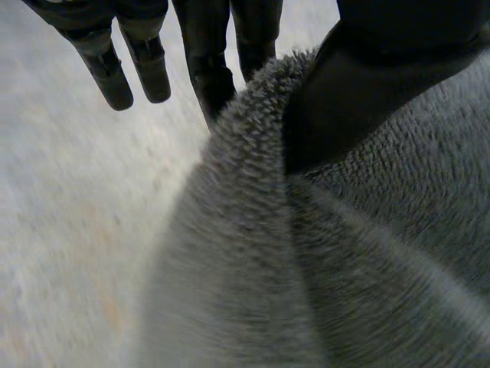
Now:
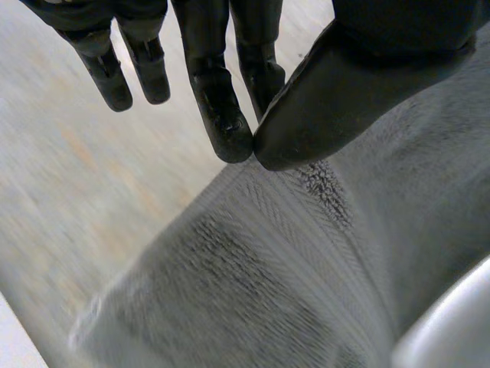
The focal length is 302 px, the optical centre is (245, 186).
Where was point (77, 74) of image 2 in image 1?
[121, 225]
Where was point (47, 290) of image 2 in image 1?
out of view
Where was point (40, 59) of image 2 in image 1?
[89, 209]
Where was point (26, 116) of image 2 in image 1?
[66, 270]
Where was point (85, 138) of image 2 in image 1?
[120, 296]
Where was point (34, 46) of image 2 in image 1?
[85, 196]
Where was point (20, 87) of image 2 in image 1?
[65, 239]
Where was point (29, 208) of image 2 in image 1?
out of view
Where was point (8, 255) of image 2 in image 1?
out of view
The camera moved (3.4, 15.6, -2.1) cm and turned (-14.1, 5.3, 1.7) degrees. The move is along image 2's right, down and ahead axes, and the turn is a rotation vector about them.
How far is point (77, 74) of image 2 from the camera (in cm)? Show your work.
In image 1: (121, 225)
Lens distortion: small
Corrected for the turn = (121, 225) rotated by (14.1, -5.3, -1.7) degrees = (87, 155)
Parallax in y = 155 - 74 = 81 px
Pixels from centre = 155 - 186 = -31 px
Depth = (focal length * move down - pixels from centre * move ahead) / parallax = (302 * 15.6 - (-31) * (-2.1)) / 81 = (4711.2 - 65.1) / 81 = 4646.1 / 81 = 57.4 cm
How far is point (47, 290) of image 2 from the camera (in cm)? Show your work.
In image 1: out of view, so can't triangulate
Estimated depth ~ 48.5 cm
